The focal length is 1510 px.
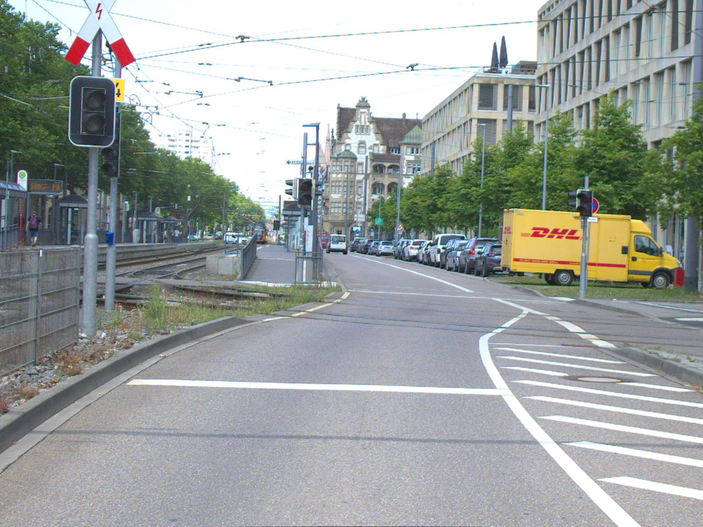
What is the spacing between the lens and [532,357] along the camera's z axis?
1850 cm

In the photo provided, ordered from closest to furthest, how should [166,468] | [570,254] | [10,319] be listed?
[166,468], [10,319], [570,254]

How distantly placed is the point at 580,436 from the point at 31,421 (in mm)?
4043

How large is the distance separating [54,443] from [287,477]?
2.08 meters

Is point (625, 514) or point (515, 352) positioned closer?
point (625, 514)

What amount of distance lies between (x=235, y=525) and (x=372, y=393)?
20.4ft

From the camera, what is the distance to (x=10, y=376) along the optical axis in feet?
40.1

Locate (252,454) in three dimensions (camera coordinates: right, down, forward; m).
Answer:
(-0.66, 1.27, 10.04)

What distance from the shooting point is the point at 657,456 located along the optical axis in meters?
10.4

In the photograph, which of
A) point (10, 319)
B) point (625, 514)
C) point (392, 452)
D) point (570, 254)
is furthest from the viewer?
point (570, 254)

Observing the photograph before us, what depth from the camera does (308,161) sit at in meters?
46.3

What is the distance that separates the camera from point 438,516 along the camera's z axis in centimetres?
797

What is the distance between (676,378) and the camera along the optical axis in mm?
16210

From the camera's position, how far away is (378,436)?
11.0 m

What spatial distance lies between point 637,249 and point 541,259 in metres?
3.67

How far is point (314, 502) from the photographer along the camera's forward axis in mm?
8400

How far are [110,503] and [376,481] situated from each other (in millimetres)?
1688

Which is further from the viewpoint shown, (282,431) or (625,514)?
(282,431)

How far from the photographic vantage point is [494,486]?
893 cm

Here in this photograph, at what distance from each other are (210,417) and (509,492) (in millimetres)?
3662

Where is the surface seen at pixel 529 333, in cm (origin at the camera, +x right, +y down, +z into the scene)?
(280, 110, 2375)

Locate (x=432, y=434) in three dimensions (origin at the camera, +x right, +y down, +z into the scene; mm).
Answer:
(604, 1271, 11236)

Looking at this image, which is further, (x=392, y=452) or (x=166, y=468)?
(x=392, y=452)
